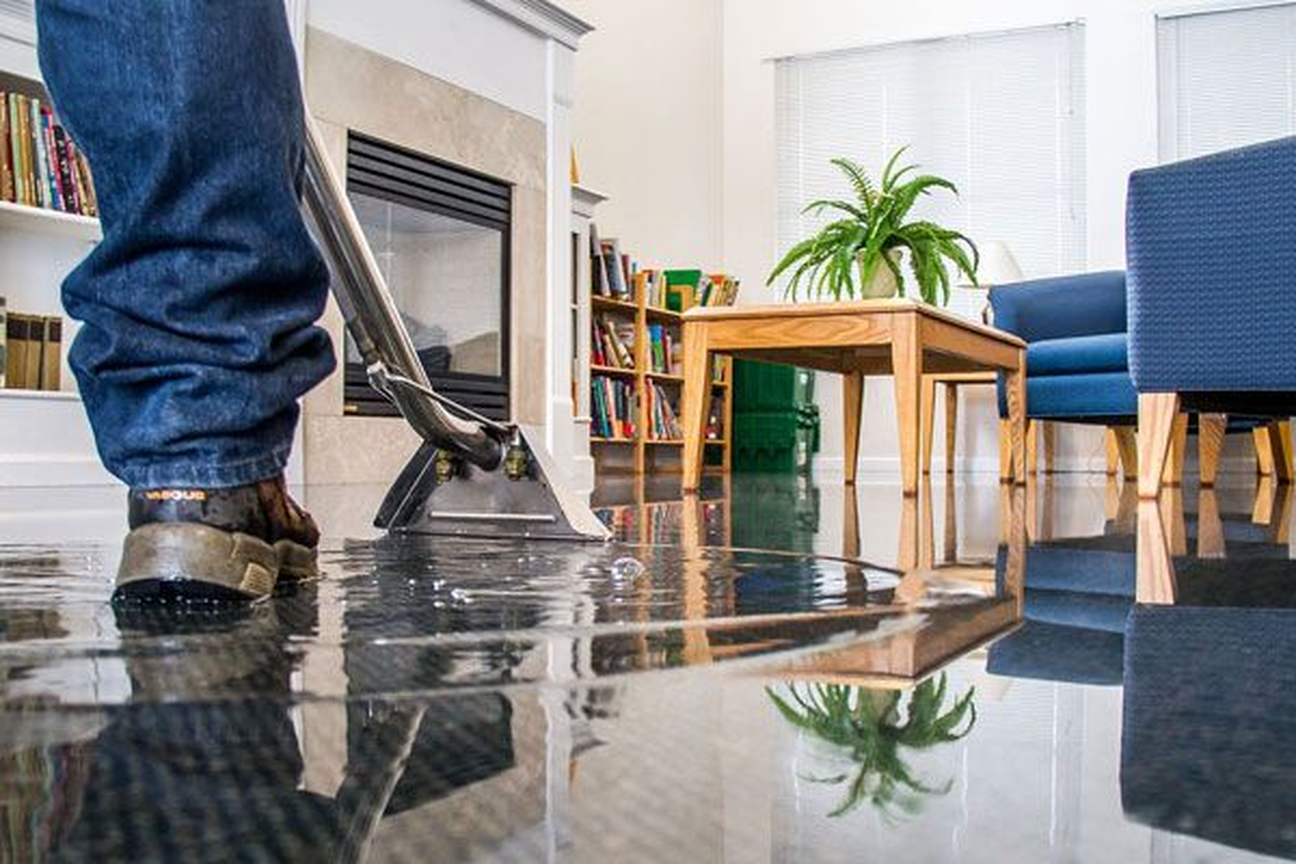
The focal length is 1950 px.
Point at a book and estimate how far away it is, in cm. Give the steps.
Location: (22, 147)
Opposite edges: (16, 93), (29, 206)
Size in pixels = √((29 − 16)² + (206 − 93)²) = 114 px
True size ≈ 23.1 cm
Depth = focal length × true size ÷ size in pixels = 1950 × 23.1 ÷ 114 = 395.1 cm
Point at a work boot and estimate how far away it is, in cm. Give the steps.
Location: (214, 543)
Opposite edges: (122, 554), (318, 534)
Size in pixels = √((318 − 122)² + (554 − 534)²) = 197 px
True size ≈ 22.4 cm
Depth = focal length × true size ÷ size in pixels = 1950 × 22.4 ÷ 197 = 221.7 cm
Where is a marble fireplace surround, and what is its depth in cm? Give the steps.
Location: (450, 141)
Opposite edges: (389, 478), (428, 76)
Size in pixels = √((428 − 389)² + (478 − 76)²) = 404 px
True size ≈ 98.0 cm
Depth = focal length × true size ÷ size in pixels = 1950 × 98.0 ÷ 404 = 473.0 cm
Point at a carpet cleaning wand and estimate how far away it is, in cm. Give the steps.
Location: (450, 433)
Opposite edges: (307, 117), (519, 536)
Size in pixels = √((519 − 307)² + (536 − 117)²) = 470 px
True size ≈ 66.7 cm
Depth = focal length × true size ÷ size in pixels = 1950 × 66.7 ÷ 470 = 276.7 cm
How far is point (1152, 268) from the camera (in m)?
3.74
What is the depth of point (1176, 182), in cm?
370.9
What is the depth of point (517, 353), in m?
5.15
